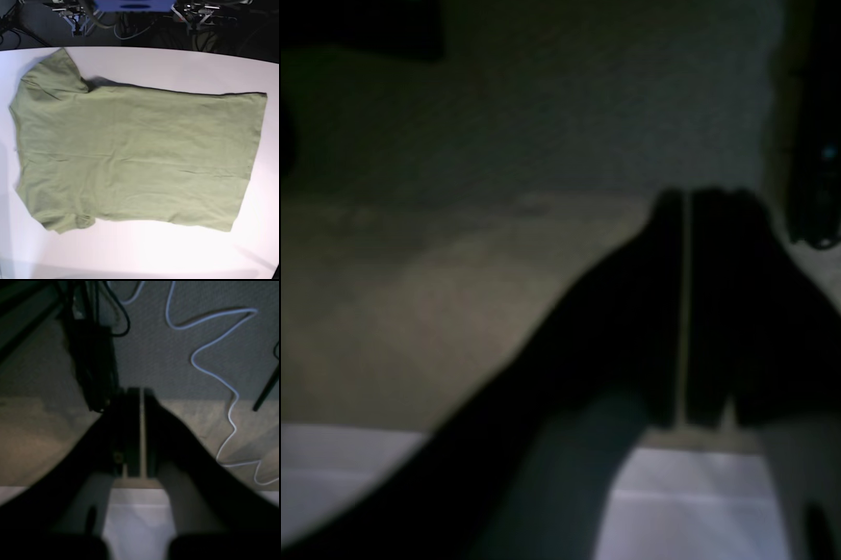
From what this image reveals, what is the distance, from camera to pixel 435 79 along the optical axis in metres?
0.47

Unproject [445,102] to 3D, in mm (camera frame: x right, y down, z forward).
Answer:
(-86, -140, 478)

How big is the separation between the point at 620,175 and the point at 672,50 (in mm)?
113

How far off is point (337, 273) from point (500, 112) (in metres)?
0.27

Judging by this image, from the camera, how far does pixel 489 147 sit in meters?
0.49

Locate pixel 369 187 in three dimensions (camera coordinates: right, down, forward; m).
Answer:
(-0.164, -0.083, 0.558)

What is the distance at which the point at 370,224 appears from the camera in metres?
0.59

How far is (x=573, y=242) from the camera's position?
531 millimetres

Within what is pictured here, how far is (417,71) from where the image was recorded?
46.9cm

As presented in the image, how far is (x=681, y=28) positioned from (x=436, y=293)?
1.200 feet

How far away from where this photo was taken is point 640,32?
15.60 inches

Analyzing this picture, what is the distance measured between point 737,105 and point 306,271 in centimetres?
47.0

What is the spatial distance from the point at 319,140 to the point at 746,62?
363 mm

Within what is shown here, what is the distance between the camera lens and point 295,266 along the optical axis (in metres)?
0.66

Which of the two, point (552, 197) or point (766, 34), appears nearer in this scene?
point (766, 34)

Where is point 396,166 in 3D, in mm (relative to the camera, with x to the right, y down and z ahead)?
(-136, -99, 534)

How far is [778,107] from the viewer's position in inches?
15.61

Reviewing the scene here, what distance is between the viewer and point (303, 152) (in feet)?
1.81

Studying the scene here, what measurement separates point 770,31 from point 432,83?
0.855 ft
